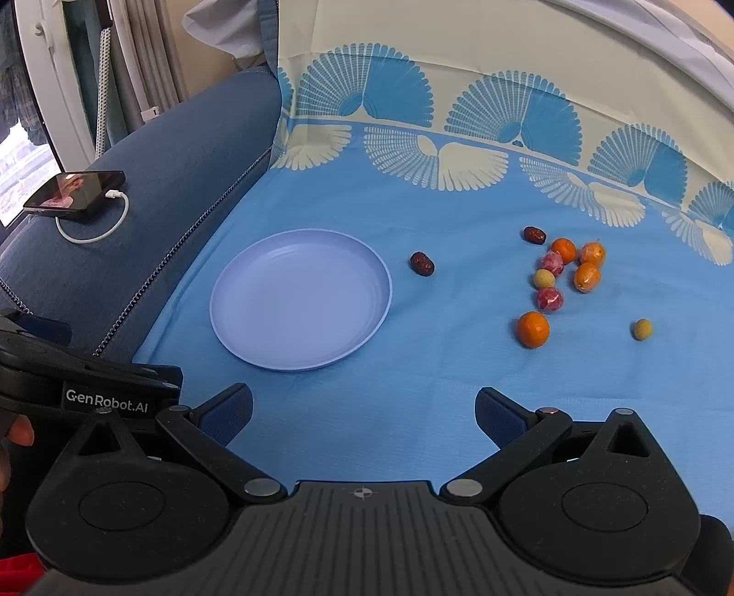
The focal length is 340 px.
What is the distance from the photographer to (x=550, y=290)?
35.4 cm

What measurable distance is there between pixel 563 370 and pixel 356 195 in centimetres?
38.3

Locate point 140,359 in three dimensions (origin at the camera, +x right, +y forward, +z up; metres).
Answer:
(-0.245, 0.314, -0.057)

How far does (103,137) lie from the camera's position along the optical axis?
0.535m

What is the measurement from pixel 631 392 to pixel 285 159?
655 millimetres

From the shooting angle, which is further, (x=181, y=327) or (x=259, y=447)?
(x=181, y=327)

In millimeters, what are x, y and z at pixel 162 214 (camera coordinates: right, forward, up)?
(-247, 355, 113)

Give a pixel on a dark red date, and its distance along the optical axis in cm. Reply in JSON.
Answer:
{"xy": [421, 262], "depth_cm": 40.2}

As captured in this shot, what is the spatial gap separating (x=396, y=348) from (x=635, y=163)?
646mm

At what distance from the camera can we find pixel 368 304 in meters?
0.366

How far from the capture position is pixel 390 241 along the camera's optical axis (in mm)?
446

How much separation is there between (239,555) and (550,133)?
721mm

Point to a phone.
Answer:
[76,191]

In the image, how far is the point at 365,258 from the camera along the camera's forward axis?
39.7 cm

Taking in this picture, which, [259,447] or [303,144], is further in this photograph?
[303,144]

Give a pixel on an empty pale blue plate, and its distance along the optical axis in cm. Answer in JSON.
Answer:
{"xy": [301, 300], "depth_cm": 37.8}

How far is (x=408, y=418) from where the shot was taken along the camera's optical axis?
0.295m

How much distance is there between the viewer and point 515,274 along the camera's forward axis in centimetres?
40.3

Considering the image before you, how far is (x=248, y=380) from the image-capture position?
31.8 cm

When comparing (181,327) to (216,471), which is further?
(181,327)
